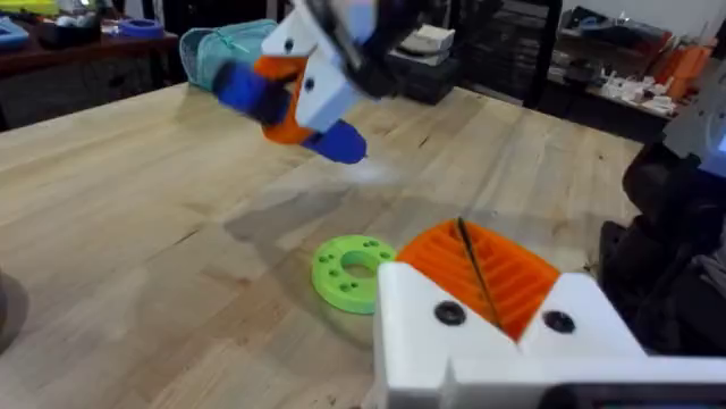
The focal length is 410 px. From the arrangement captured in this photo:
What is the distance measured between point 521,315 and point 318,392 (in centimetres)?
21.6

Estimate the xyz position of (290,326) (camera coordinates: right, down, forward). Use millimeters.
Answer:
(-56, 96, 338)

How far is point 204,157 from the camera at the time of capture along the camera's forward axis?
0.54 metres

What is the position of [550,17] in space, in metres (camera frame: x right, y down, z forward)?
(0.663, -0.662, 1.433)

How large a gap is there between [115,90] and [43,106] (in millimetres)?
474

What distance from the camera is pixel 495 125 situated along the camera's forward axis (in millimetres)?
782

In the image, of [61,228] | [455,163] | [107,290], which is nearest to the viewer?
[107,290]

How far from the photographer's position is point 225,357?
0.31m

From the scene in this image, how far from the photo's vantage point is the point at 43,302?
32.3 cm

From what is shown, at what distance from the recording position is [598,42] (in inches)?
60.25

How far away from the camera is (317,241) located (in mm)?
432

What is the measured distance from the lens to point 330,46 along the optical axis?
0.29 meters

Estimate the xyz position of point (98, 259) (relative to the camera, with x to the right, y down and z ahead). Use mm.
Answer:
(-233, 45, 368)

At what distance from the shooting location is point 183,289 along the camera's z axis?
13.94 inches

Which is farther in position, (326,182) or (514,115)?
(514,115)

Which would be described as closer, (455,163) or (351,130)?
(351,130)

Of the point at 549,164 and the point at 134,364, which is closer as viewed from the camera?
the point at 134,364

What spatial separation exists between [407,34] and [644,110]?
4.379 feet

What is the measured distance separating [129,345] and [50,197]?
22.4 centimetres

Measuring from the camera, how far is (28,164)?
0.47 m

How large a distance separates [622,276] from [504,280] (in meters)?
0.37

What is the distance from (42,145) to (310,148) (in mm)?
369

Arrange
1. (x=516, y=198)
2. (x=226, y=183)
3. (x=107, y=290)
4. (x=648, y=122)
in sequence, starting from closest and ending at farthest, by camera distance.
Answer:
(x=107, y=290), (x=226, y=183), (x=516, y=198), (x=648, y=122)
